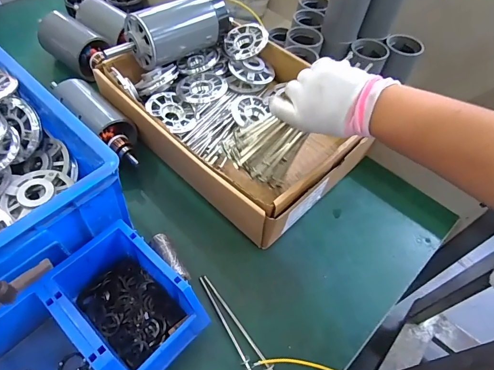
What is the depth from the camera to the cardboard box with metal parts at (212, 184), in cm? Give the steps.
Edges: (96, 62), (270, 246)
True size across the view ≈ 39.9 cm
Size in the image = sqrt((270 - 96)^2 + (246 - 62)^2) = 253 px
Focal length ≈ 340 px
Depth = focal length * true size / size in the image = 340 * 39.9 / 253 = 53.6 cm
